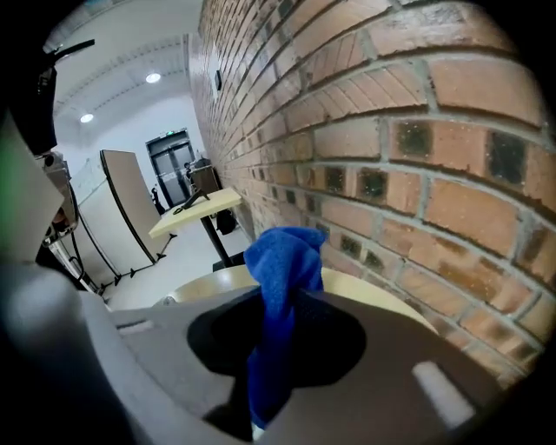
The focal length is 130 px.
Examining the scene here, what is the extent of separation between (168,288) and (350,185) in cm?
219.3

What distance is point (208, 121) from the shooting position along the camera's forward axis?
3.869 ft

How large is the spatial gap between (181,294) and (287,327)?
287 millimetres

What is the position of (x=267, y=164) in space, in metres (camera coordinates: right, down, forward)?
(-0.040, -0.184, 0.403)

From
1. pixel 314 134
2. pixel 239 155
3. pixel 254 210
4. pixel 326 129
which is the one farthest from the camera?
pixel 254 210

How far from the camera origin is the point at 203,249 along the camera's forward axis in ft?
6.375

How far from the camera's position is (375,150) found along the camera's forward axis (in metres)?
0.130

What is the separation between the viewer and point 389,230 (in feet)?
0.502

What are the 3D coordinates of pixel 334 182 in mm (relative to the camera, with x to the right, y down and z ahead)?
(94, -68, 212)

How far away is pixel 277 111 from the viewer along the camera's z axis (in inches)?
9.75

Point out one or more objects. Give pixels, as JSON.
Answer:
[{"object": "cloth", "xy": [282, 256]}]

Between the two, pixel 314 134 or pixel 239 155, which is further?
pixel 239 155

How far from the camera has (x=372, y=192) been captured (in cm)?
15.8

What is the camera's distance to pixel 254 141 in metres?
0.413

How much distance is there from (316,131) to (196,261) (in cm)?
214.9

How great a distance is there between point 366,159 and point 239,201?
74.1cm

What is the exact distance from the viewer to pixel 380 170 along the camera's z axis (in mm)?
135

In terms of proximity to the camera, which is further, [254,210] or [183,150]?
[183,150]
